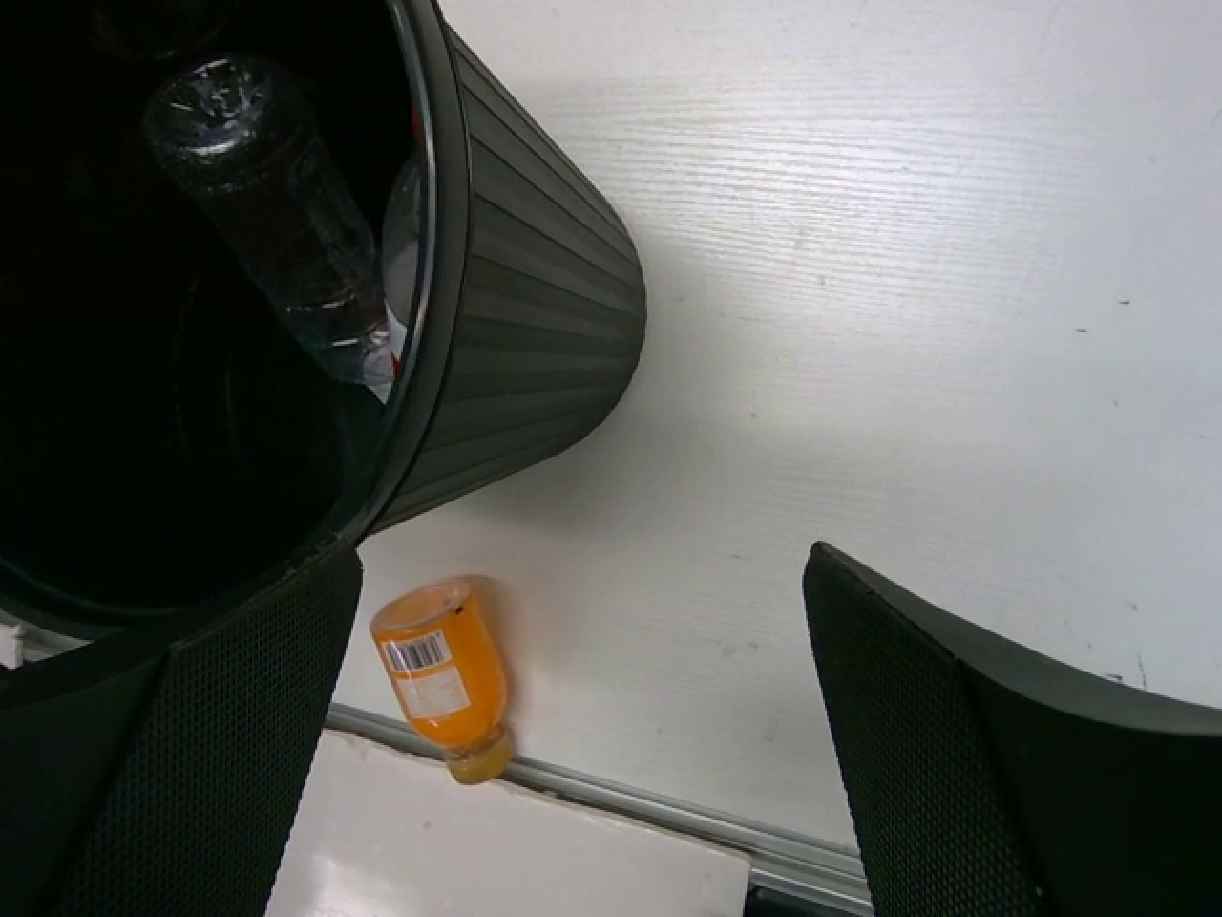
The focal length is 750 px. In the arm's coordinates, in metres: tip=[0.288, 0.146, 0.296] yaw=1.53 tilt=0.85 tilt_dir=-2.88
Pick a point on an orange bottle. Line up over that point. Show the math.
Orange bottle: at (438, 671)
Spot straight below the gripper: (765, 458)
Error right in the image ≈ -0.171 m
Error up in the image ≈ -0.121 m
Image right, in the arm's axes = (cos(yaw), sin(yaw)) = (cos(1.53), sin(1.53)) = (0.041, 0.999)
Image up, in the arm's axes = (-sin(yaw), cos(yaw)) = (-0.999, 0.041)
Move = error right × image right + error up × image up = -0.171 × (0.041, 0.999) + (-0.121) × (-0.999, 0.041) = (0.114, -0.176) m
Target = tip + move = (0.288, 0.146) + (0.114, -0.176) = (0.402, -0.030) m
Length of the move = √(0.114² + (-0.176)²) = 0.210 m
Lined up before the move (within 0.02 m)? 0.210 ≥ 0.02, so no
